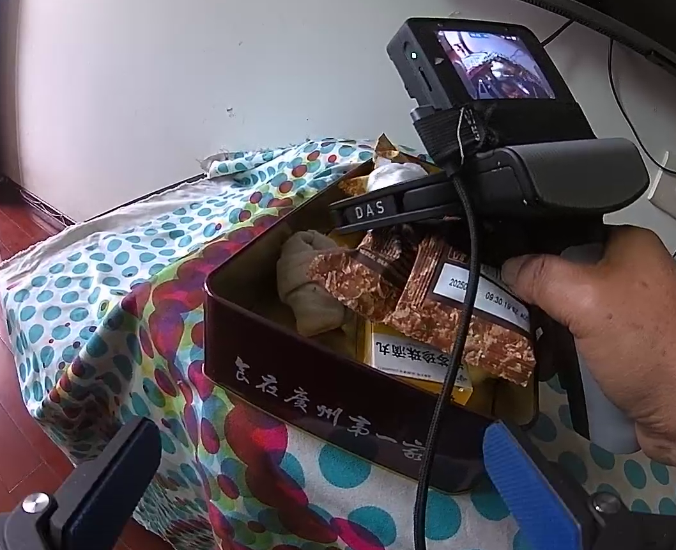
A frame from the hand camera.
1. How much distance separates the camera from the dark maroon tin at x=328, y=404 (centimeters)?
Roughly 15.9 centimeters.
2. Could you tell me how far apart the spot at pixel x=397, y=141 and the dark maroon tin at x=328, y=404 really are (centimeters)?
53.3 centimeters
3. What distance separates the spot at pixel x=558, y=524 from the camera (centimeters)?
Roughly 6.0 centimeters from the viewpoint.
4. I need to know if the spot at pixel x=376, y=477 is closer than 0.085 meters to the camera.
Nope.
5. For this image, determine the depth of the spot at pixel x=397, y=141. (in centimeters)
60.6 centimeters or so.
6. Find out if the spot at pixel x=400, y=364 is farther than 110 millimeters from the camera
Yep.
